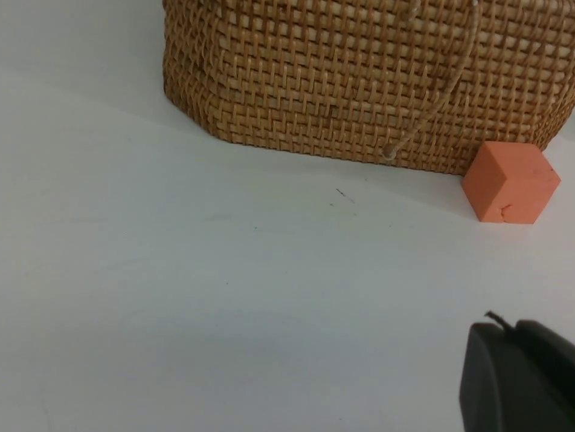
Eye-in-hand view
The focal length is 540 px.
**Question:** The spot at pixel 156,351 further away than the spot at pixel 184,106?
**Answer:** no

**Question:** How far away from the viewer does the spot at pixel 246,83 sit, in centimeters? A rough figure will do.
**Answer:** 31

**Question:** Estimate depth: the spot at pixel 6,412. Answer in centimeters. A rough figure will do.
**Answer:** 19

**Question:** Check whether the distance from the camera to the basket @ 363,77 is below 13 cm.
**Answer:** no

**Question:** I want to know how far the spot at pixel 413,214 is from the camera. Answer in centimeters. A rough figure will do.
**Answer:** 33

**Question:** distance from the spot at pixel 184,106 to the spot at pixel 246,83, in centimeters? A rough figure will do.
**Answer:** 5

